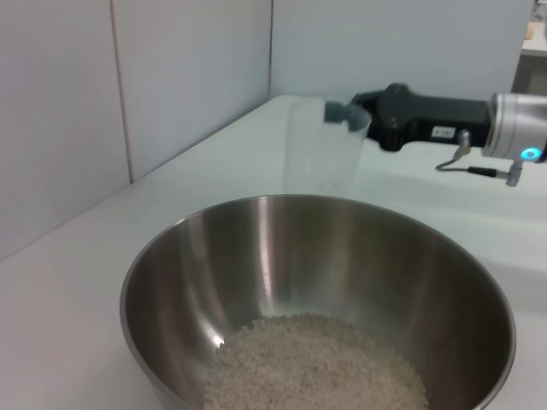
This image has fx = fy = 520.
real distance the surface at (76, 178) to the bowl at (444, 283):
14.1 in
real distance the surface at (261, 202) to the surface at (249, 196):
7.3 in
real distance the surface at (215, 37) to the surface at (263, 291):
16.4 in
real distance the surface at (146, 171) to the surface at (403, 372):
15.2 in
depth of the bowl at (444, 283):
13.5 in
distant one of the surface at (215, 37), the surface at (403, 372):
The surface at (215, 37)
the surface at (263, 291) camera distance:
15.8 in
